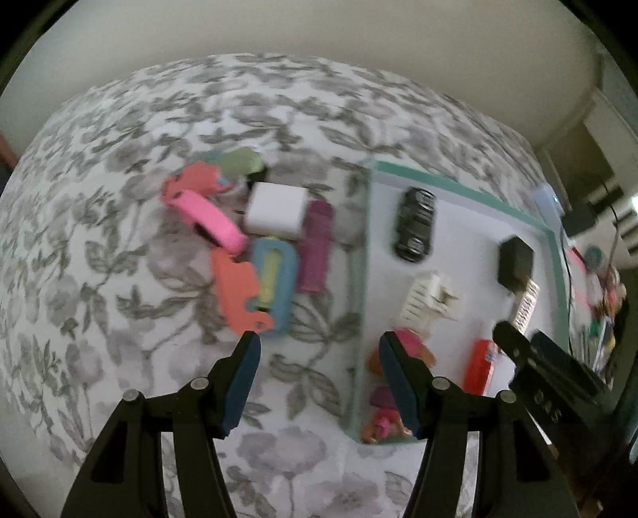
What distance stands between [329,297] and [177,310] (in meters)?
0.124

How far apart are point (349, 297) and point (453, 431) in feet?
0.479

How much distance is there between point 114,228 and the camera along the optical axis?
0.183 meters

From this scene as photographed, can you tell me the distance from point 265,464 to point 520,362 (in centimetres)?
19.8

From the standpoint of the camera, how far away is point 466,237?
22.3 cm

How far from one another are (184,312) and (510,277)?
30.7 cm

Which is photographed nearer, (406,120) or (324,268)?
(324,268)

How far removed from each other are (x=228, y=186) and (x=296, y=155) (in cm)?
8.5

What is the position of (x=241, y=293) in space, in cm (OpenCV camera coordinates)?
(-5.3, 1.4, 16.5)

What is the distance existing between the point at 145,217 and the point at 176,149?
90mm

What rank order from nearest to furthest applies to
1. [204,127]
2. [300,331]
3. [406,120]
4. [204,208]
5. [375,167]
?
[204,208], [300,331], [375,167], [204,127], [406,120]

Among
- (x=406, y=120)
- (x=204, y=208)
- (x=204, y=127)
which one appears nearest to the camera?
(x=204, y=208)

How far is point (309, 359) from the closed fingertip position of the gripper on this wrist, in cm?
5.5

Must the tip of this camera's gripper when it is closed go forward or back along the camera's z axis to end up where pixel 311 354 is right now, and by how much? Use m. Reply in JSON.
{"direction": "forward", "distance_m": 0.047}

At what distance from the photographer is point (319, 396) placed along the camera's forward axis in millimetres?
169

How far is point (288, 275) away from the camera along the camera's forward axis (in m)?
0.176

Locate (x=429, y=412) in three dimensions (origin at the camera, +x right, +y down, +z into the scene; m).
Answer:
(0.036, 0.045, 0.065)

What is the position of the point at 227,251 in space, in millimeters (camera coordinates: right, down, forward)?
(-65, -17, 169)

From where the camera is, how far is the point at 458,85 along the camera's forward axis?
12.78 inches

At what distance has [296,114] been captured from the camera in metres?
0.247

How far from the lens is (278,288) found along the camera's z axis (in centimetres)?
17.2

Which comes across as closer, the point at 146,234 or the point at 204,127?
the point at 146,234

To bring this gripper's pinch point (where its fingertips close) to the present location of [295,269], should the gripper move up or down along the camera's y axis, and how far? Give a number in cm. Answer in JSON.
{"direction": "up", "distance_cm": 3.9}

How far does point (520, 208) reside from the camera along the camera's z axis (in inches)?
10.26

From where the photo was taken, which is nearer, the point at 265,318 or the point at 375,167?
the point at 265,318

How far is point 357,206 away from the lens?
0.219 metres

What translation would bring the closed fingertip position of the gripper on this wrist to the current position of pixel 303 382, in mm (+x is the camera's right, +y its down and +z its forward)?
(-10, 46, 40)
